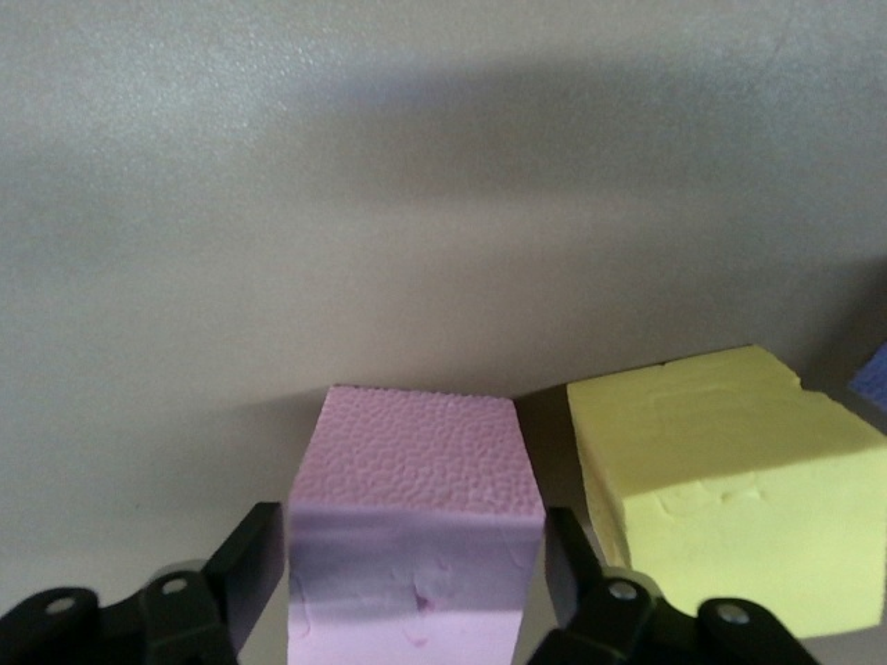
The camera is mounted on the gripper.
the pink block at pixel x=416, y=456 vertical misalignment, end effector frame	1.3 inches up.
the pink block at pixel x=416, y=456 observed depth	5.7 inches.
